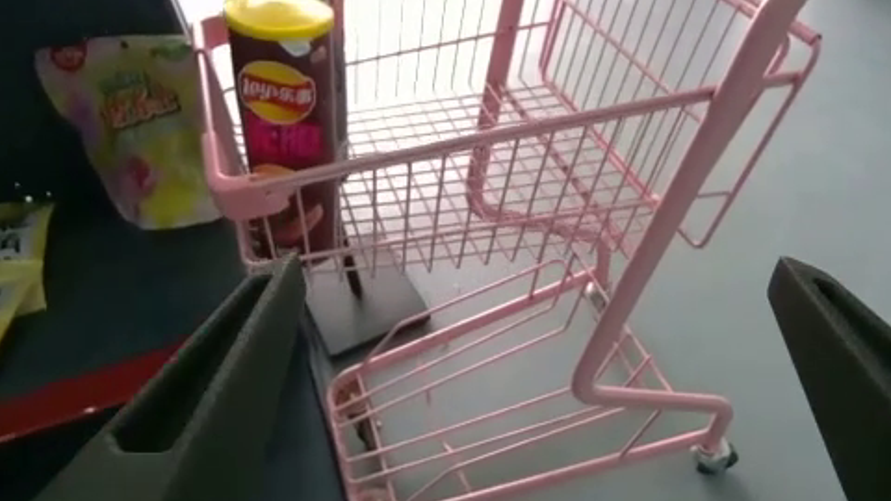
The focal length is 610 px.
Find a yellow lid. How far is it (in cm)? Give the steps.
Location: (270, 15)
Opposite edges: (223, 14), (333, 14)
Size in the image = 333 - 223 = 110 px
Real size ≈ 6.7 cm
Depth = focal length · real size / size in the image = 610 · 6.7 / 110 = 37.2 cm
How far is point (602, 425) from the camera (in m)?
1.14
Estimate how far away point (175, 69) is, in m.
0.64
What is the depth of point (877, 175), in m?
1.66
